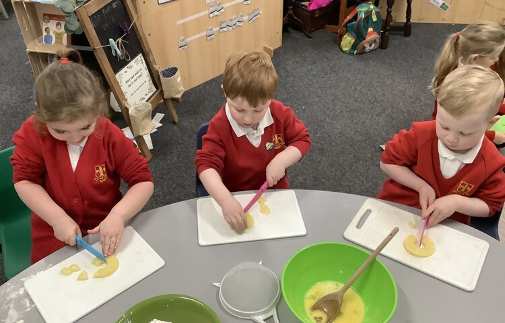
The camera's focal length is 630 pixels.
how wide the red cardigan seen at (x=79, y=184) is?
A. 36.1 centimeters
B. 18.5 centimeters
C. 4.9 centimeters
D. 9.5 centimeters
A.
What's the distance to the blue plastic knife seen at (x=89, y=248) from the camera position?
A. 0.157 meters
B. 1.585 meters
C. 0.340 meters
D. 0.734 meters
B.
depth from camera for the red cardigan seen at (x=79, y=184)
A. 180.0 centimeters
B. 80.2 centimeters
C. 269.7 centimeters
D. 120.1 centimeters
A.
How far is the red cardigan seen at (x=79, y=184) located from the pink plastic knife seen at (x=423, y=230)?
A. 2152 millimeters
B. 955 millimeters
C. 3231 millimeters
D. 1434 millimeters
B.
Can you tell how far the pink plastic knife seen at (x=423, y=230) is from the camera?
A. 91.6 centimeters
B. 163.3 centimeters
B.
